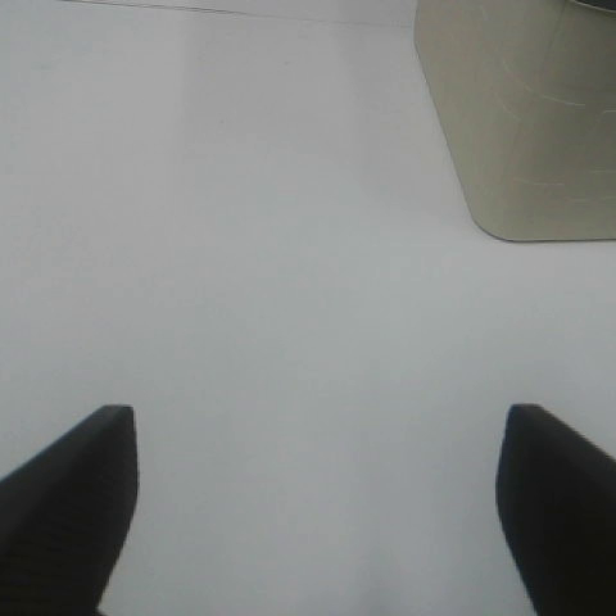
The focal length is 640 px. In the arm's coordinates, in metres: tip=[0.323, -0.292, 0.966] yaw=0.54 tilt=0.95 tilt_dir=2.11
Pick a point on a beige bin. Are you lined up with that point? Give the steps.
Beige bin: pixel (574, 128)
Spot straight below the gripper: below the image
Error right in the image ≈ 0.161 m
Error up in the image ≈ 0.253 m
Image right, in the arm's axes = (cos(yaw), sin(yaw)) = (cos(0.54), sin(0.54)) = (0.858, 0.514)
Image up, in the arm's axes = (-sin(yaw), cos(yaw)) = (-0.514, 0.858)
Move = error right · image right + error up · image up = 0.161 · (0.858, 0.514) + 0.253 · (-0.514, 0.858) = (0.008, 0.300) m
New position = tip + move = (0.323, -0.292) + (0.008, 0.300) = (0.331, 0.008) m
Length of the move = √(0.008² + 0.300²) = 0.300 m
Lined up (within 0.02 m)? 0.300 ≥ 0.02, so no
